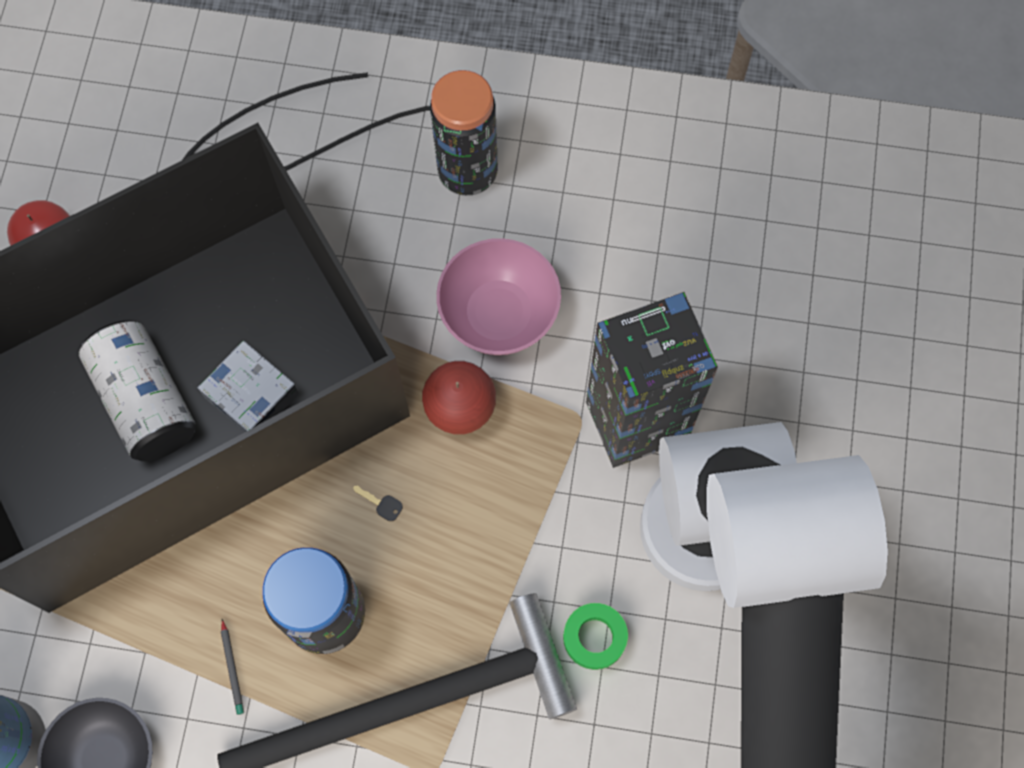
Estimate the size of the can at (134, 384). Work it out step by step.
Actual span ≈ 13.3 cm
Edges: (104, 326), (169, 453)
Apparent span = √((169 − 104)² + (453 − 326)²) = 143 px
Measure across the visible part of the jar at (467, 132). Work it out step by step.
Actual span ≈ 5.9 cm
Edges: (433, 134), (496, 131)
Apparent span = √((496 − 433)² + (134 − 131)²) = 63 px
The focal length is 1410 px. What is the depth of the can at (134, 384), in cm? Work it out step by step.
Depth = focal length × actual span / apparent span = 1410 × 13.3 / 143 = 131.1 cm
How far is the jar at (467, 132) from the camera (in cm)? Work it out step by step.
Depth = focal length × actual span / apparent span = 1410 × 5.9 / 63 = 132.0 cm
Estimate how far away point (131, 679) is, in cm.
128.3
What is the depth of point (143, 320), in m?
1.388
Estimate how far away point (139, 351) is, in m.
1.315
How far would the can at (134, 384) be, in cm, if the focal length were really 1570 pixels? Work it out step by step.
Depth = focal length × actual span / apparent span = 1570 × 13.3 / 143 = 146.0 cm
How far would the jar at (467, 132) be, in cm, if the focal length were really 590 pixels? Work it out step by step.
Depth = focal length × actual span / apparent span = 590 × 5.9 / 63 = 55.3 cm
